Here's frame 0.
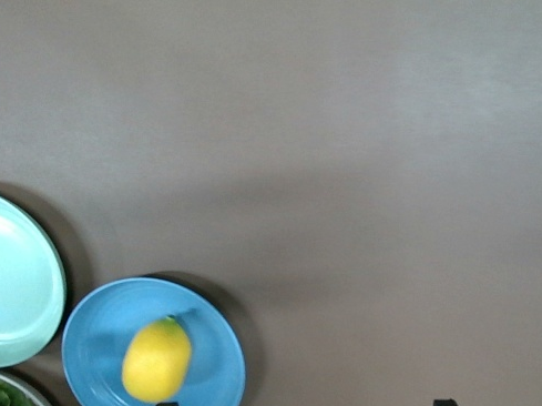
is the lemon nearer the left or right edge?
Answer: left
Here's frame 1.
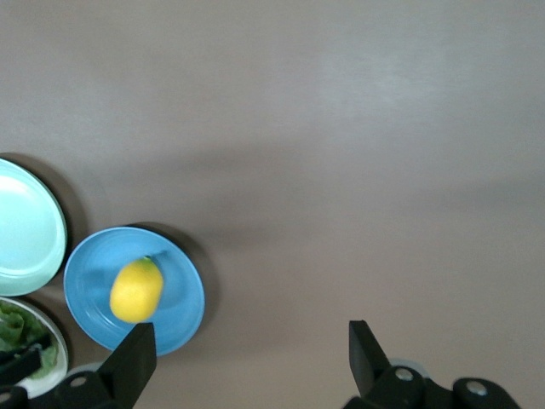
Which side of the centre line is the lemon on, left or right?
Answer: left
